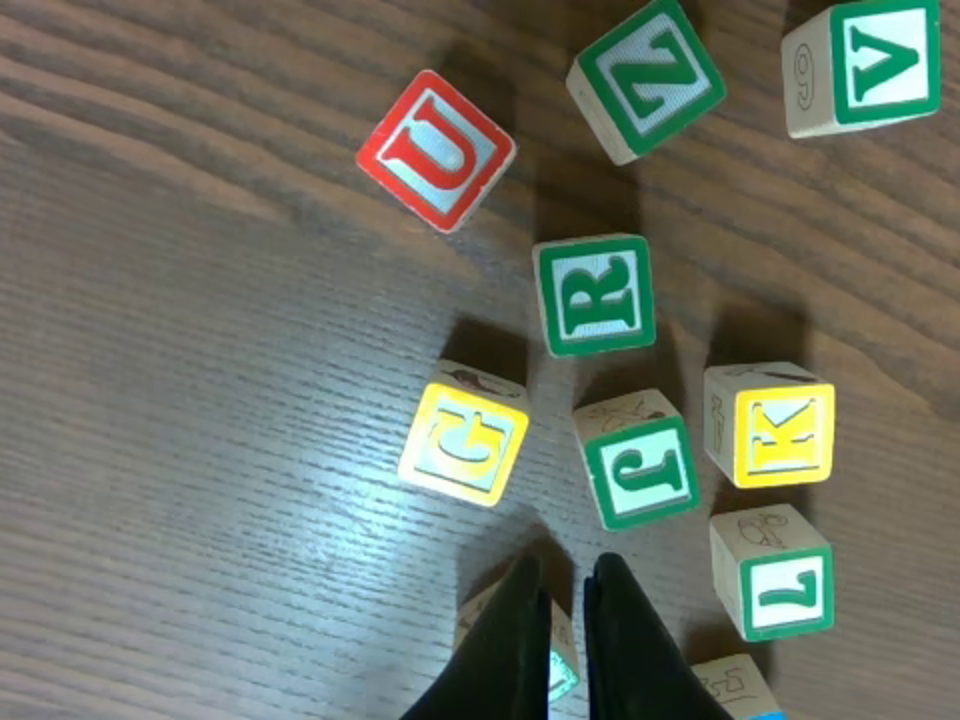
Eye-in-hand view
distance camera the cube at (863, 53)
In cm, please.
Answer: About 17cm.
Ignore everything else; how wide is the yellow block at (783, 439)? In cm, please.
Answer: I'd put it at 3cm.
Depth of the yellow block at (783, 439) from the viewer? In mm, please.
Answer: Somewhere near 189mm.
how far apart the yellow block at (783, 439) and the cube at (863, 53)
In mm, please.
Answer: Approximately 106mm.
